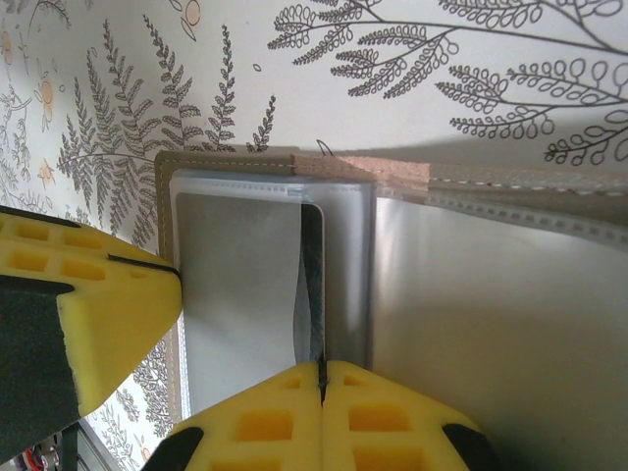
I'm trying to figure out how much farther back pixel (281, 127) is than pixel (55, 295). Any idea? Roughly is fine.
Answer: 20 mm
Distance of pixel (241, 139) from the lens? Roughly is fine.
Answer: 114 mm
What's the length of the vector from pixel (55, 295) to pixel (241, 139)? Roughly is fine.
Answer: 62 mm
